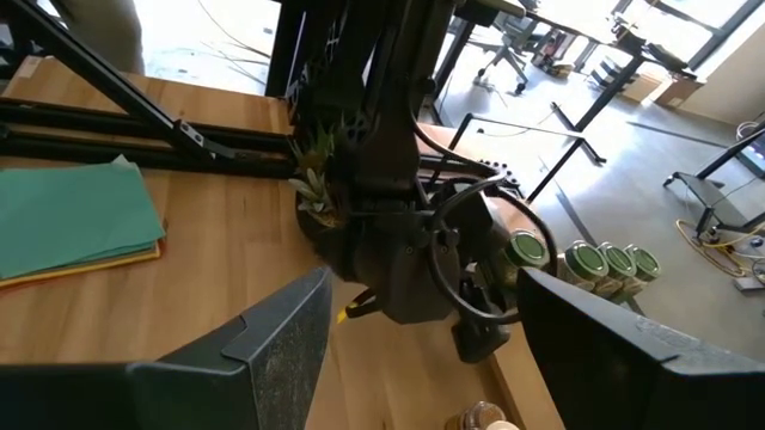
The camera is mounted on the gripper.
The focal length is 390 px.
Input: how far to the green-capped spice jar located at [582, 264] from the fingertips
I need it in centimetres. Just the number.
Output: 34.3
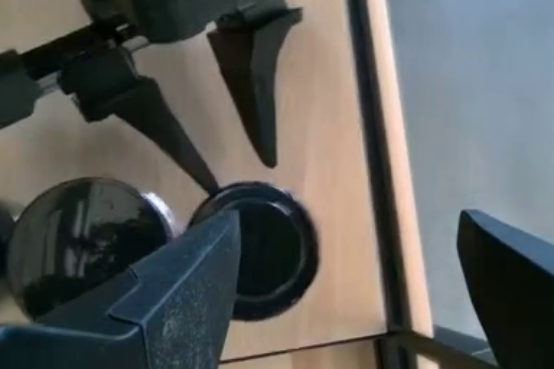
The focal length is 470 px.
Input: how far to the black cap located at [277, 270] from the fingertips
I need it in centimetres. Just the number.
Output: 4.9
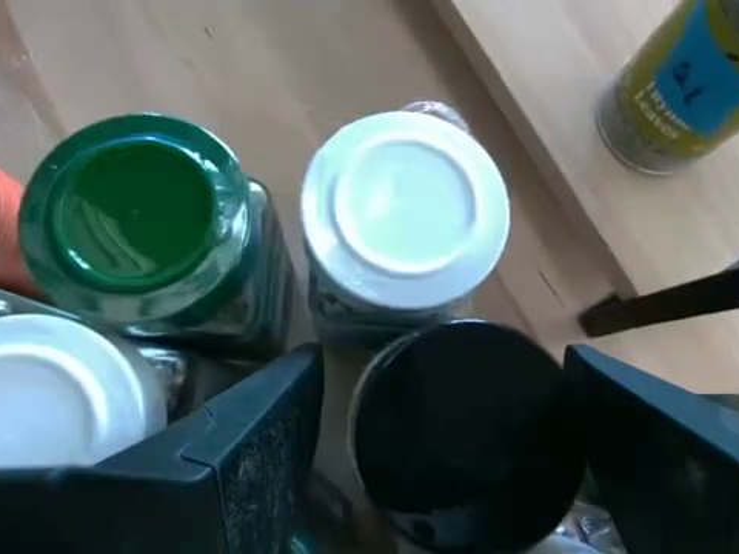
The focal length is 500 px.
Input: how far to the green-capped jar located at [154, 251] from the fingertips
I need it in centimetres. Just the number.
Output: 6.4
